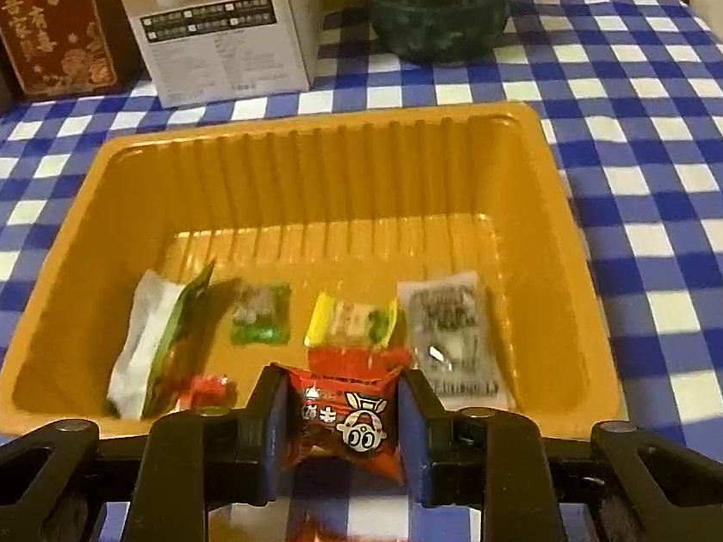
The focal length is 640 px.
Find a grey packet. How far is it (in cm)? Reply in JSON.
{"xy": [452, 333], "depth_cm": 30.7}
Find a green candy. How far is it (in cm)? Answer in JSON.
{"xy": [261, 314], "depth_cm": 34.0}
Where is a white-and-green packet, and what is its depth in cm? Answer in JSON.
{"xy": [157, 342], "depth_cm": 31.9}
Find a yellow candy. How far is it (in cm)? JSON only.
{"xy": [349, 321], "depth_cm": 33.2}
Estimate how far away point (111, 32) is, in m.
0.527
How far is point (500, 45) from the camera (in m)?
0.536
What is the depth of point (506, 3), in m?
0.490
